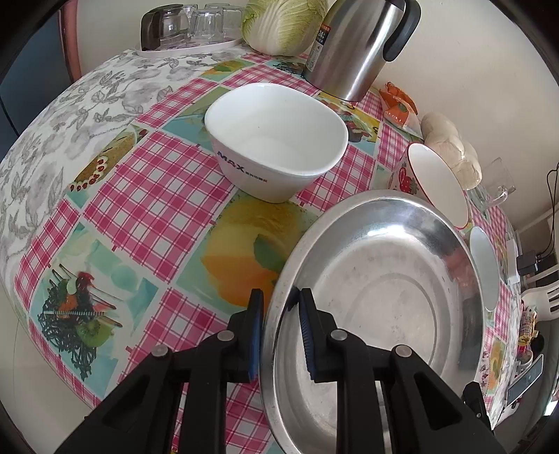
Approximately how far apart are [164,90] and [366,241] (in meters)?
0.325

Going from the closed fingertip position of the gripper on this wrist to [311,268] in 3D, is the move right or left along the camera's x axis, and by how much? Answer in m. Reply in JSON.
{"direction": "right", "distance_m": 0.020}

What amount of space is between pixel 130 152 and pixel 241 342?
22.0cm

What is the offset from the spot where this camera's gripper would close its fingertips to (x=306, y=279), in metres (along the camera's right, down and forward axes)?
(0.018, -0.010, 0.003)

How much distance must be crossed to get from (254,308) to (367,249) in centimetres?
10.7

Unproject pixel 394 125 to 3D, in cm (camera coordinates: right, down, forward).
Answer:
(21.2, -21.0, 30.9)

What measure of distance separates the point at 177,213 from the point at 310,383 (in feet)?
0.540

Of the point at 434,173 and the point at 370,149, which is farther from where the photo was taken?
the point at 370,149

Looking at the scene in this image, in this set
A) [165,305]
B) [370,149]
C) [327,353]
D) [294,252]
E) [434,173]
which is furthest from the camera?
[370,149]

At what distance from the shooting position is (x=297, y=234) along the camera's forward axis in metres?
0.187

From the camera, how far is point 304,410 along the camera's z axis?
0.353 feet

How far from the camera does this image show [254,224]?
18.1cm

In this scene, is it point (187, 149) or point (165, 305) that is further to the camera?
point (187, 149)

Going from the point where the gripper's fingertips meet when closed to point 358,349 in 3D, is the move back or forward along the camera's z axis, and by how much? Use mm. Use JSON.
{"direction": "back", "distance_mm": 63}

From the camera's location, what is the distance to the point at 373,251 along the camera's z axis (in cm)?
16.2

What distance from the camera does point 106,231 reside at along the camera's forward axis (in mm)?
144

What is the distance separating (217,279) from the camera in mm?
157

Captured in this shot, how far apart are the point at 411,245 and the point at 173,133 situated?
0.884 feet

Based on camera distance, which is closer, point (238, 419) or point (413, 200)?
point (238, 419)

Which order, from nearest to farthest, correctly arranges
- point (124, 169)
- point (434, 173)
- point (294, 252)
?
point (294, 252)
point (124, 169)
point (434, 173)

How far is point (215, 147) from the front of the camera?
14.1 centimetres

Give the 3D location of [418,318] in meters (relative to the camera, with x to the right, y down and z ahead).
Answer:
(0.125, 0.070, 0.154)

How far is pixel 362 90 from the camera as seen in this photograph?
0.953ft

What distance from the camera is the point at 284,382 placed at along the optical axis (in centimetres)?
10.6

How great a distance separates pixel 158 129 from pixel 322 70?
0.273 metres

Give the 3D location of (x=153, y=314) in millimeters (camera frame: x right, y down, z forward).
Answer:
(-94, 56, 134)

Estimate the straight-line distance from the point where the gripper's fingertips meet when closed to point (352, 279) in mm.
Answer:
59
